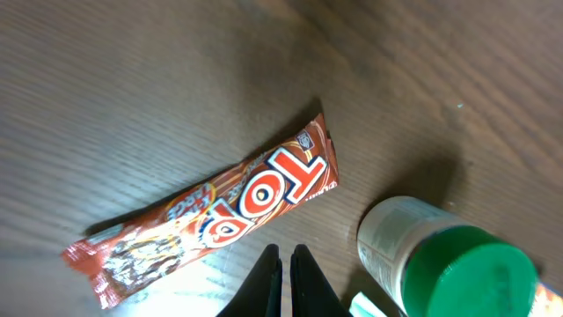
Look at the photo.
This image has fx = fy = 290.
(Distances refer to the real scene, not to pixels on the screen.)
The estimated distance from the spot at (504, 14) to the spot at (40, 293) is 374 mm.
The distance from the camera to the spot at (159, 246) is 174 mm.
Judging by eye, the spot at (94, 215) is 177 mm from the camera.
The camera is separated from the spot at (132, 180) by 179 mm.
